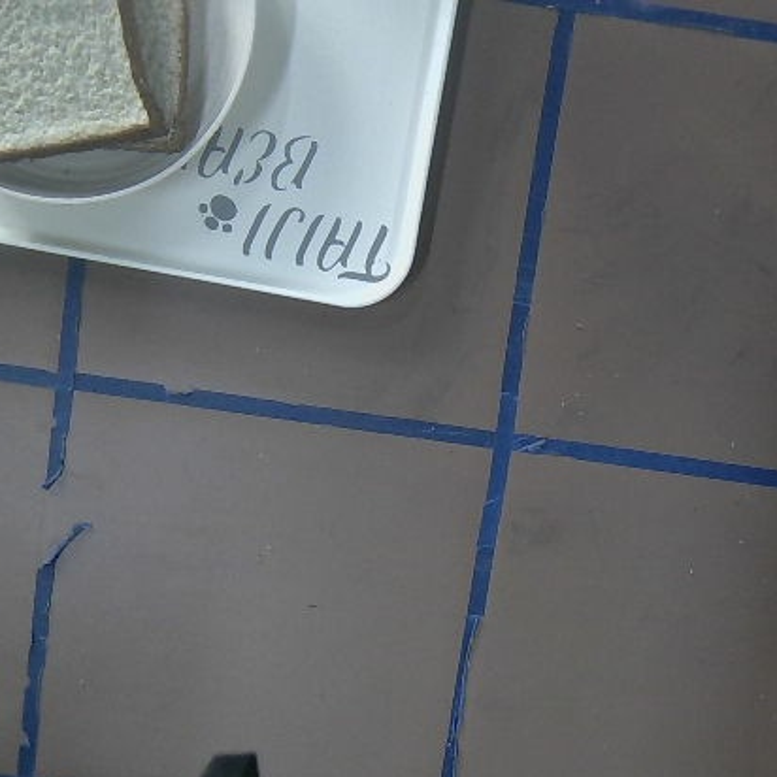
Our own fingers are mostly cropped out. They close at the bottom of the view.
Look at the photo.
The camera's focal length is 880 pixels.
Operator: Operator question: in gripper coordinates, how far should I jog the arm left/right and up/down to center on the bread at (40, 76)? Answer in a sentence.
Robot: It's 223mm left and 215mm up in the gripper's frame.
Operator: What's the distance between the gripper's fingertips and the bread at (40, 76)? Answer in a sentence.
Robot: That's about 435mm.
